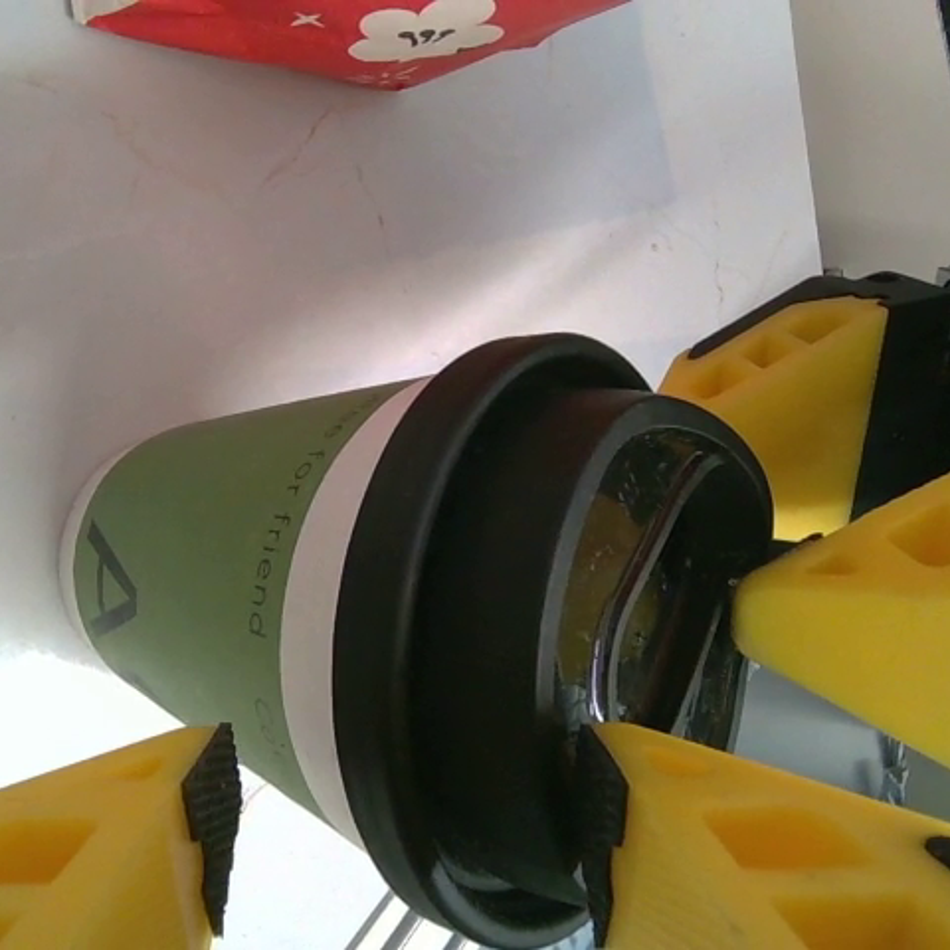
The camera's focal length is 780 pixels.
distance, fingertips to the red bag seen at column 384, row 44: 6 in.
